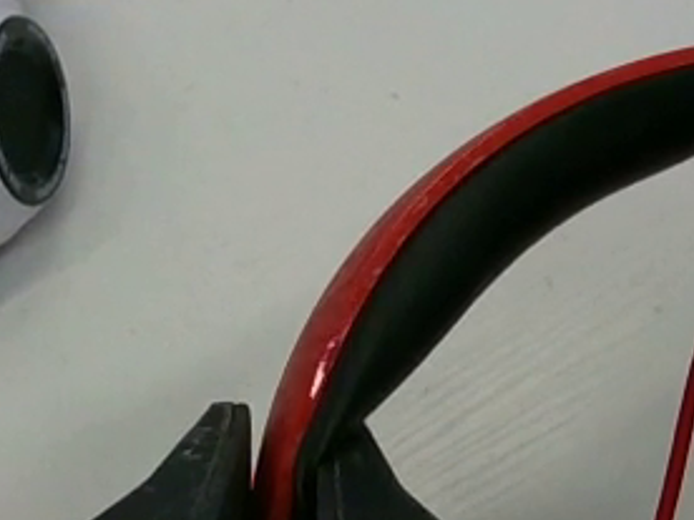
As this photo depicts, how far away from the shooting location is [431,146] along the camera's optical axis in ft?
1.322

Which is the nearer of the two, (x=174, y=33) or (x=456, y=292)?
(x=456, y=292)

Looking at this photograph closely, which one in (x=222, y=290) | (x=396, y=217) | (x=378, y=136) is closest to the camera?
(x=396, y=217)

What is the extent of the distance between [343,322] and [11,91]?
245mm

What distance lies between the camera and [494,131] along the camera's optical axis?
0.134m

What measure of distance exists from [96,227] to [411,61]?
148 mm

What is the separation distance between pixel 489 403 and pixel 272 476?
24.9cm

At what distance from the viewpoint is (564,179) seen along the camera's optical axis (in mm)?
138

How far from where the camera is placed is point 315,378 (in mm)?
123

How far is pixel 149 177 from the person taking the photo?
0.396 m

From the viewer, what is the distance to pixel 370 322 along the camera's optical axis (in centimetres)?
12.5

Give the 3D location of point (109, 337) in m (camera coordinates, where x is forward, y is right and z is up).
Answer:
(0.367, -0.090, -0.030)

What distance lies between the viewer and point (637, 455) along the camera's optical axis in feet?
1.154

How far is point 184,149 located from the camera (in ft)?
1.315

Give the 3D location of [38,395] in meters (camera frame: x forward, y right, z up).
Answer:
(0.357, -0.114, -0.050)

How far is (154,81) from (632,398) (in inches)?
9.05

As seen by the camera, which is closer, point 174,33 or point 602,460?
point 602,460

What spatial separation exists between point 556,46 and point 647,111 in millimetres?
295

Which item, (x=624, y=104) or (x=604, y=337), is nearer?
(x=624, y=104)

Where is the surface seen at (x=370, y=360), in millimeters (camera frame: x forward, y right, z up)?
(126, 3, -13)

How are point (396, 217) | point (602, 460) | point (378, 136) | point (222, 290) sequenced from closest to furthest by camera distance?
1. point (396, 217)
2. point (602, 460)
3. point (222, 290)
4. point (378, 136)

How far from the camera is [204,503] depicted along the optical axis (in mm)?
100

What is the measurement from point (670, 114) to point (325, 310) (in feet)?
0.190
